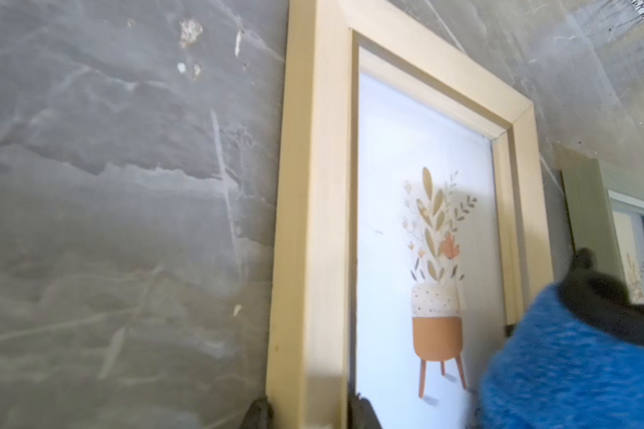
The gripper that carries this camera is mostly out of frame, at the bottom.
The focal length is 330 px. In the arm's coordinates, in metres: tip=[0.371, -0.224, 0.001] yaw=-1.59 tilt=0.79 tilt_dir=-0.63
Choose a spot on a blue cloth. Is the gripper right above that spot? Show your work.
Blue cloth: at (594, 403)
Spot straight below the gripper: (298, 421)
Error right in the image ~ 0.068 m
Error up in the image ~ 0.006 m
Image right, in the arm's axes = (cos(yaw), sin(yaw)) = (cos(-1.59), sin(-1.59)) = (-0.019, -1.000)
Image up, in the arm's axes = (-sin(yaw), cos(yaw)) = (1.000, -0.019)
Move = error right * image right + error up * image up = 0.068 * (-0.019, -1.000) + 0.006 * (1.000, -0.019) = (0.005, -0.068) m
New position = tip + move = (0.371, -0.224) + (0.005, -0.068) = (0.376, -0.292) m
Distance to move = sqrt(0.005**2 + (-0.068)**2) = 0.068 m
Lined up (within 0.02 m)? 0.068 >= 0.02, so no
